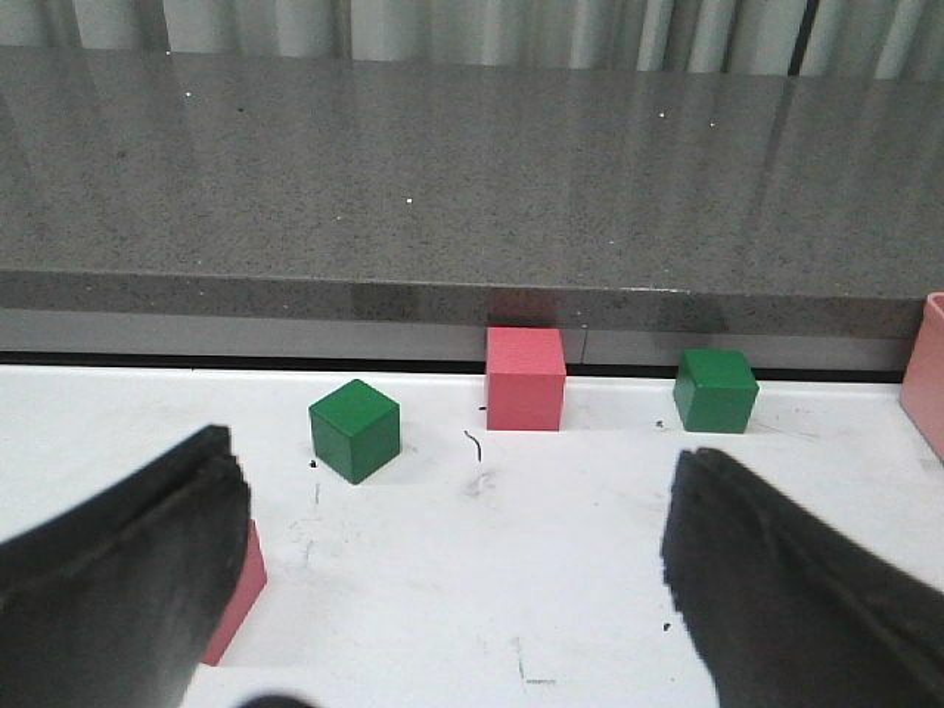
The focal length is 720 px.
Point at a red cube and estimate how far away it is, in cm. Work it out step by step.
Position in the image: (525, 372)
Edge pixels: (526, 328), (526, 429)
Apparent size = 429 - 328 = 101 px
True size ≈ 8.2 cm
Depth = focal length × true size / apparent size = 720 × 8.2 / 101 = 58.5 cm
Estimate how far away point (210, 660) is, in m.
0.41
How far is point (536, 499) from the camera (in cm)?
52.3
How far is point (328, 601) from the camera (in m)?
0.45
